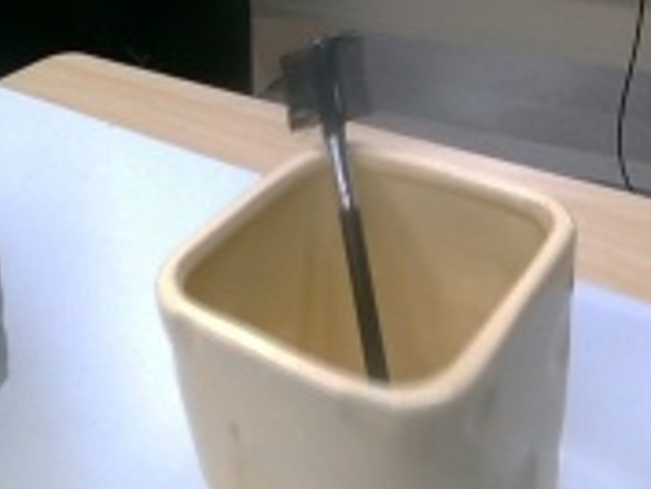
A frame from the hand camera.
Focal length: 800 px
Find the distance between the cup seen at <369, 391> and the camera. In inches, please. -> 6.1
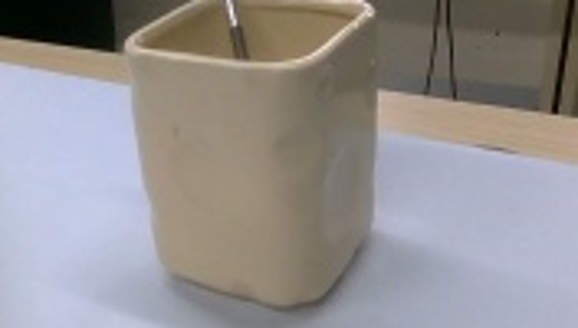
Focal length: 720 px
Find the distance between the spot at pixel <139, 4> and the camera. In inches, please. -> 70.3
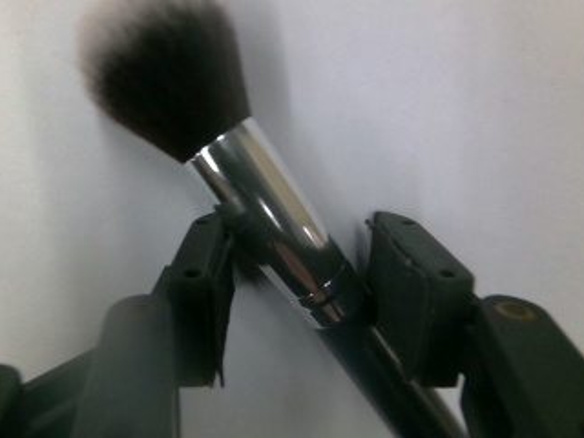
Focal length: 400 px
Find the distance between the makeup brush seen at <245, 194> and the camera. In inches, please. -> 2.9
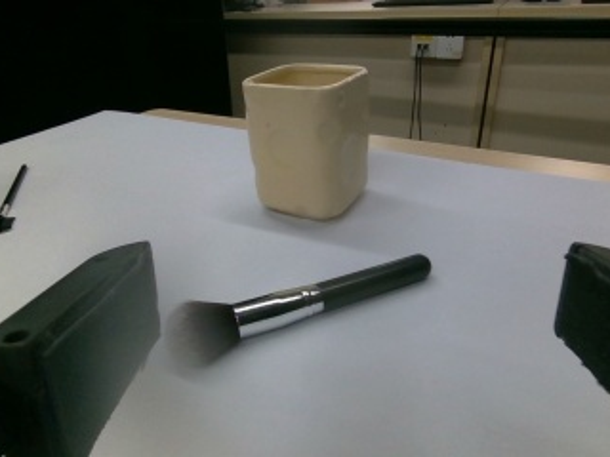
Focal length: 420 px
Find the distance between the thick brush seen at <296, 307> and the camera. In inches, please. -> 9.3
